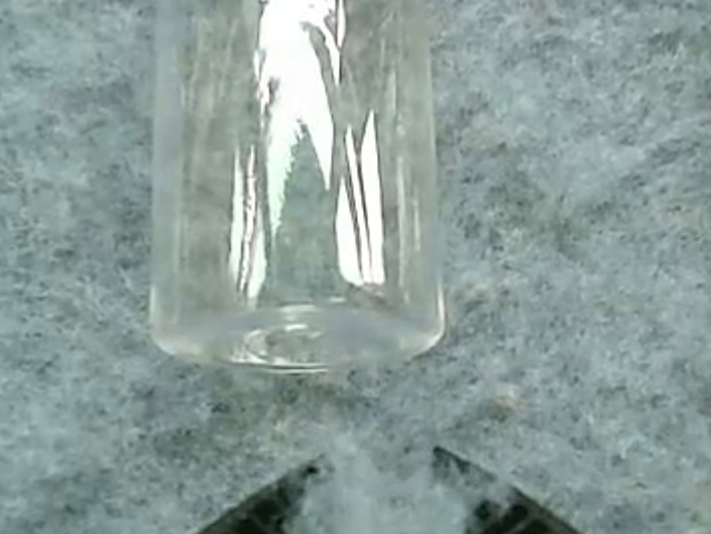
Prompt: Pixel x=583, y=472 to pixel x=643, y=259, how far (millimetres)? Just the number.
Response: 39

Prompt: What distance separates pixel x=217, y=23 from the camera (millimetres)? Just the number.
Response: 142

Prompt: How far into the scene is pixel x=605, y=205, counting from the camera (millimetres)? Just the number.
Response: 160

